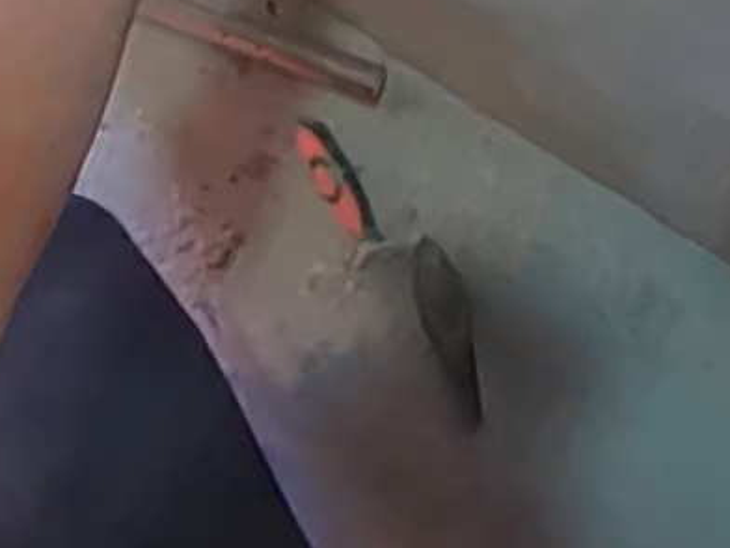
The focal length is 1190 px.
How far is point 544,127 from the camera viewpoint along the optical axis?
806 millimetres

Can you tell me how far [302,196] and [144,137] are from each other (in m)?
0.135

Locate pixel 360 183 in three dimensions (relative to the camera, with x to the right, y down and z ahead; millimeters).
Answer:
(-4, -70, 920)

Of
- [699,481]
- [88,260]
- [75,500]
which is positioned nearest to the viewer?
[75,500]

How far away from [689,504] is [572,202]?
0.244 metres

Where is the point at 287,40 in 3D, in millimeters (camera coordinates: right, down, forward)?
(-61, -186, 951)

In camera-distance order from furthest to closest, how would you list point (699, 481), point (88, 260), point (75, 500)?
point (699, 481) → point (88, 260) → point (75, 500)

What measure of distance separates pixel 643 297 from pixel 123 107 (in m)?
0.428

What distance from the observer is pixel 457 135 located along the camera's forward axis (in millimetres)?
932

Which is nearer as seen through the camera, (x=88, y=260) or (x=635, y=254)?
(x=88, y=260)

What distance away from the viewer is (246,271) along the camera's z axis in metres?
0.922

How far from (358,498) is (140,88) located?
358 mm

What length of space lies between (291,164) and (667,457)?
0.364 meters

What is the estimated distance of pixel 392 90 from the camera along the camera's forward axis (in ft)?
3.085

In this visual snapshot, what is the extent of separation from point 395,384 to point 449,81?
0.235m

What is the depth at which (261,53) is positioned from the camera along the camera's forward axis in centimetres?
94.6

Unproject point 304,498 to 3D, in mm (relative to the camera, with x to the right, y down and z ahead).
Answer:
(-46, 170, 907)

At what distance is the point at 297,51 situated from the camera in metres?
0.949

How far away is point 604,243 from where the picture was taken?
36.06 inches

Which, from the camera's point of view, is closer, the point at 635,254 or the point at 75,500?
the point at 75,500

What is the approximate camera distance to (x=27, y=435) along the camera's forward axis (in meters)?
0.578

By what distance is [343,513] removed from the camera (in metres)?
0.899

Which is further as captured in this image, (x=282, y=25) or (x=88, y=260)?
(x=282, y=25)
